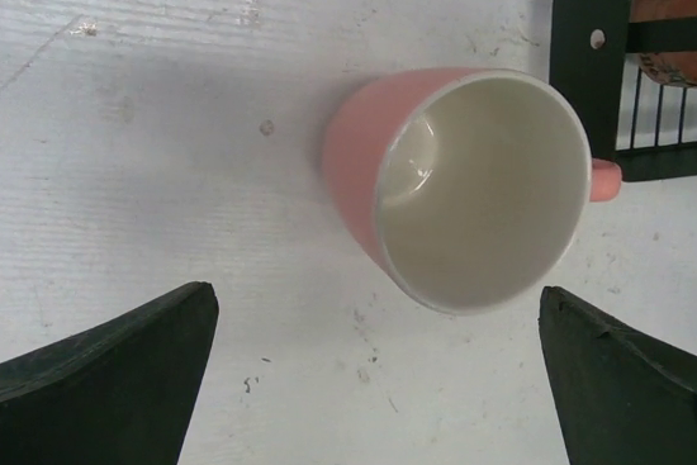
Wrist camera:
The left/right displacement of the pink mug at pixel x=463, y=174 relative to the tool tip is 0.036 metres right.
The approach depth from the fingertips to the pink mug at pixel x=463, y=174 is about 0.105 metres.
